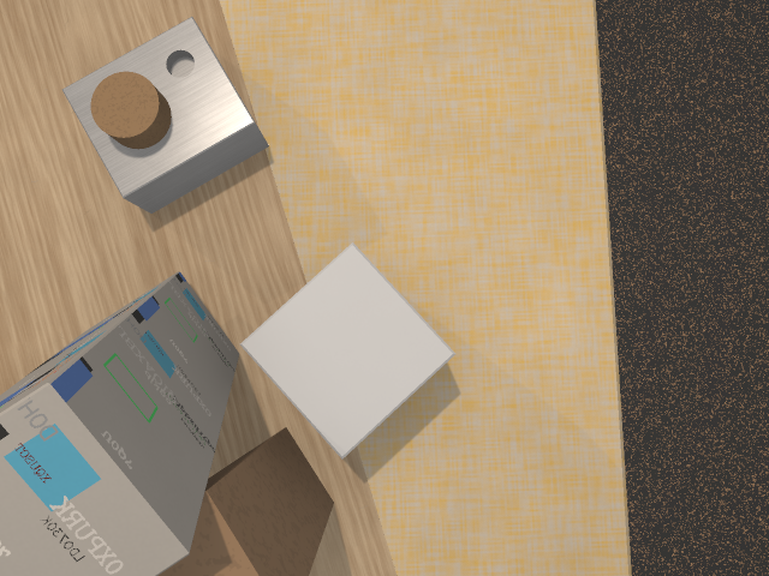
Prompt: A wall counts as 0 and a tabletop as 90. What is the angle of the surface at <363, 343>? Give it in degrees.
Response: 90 deg

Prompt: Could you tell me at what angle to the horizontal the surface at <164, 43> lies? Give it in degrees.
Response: 0 deg

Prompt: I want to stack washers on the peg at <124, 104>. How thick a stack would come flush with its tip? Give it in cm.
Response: 1.4 centimetres

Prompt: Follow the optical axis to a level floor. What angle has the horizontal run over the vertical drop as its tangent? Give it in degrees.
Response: 5 deg

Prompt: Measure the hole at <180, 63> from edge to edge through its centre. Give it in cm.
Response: 1.2 centimetres

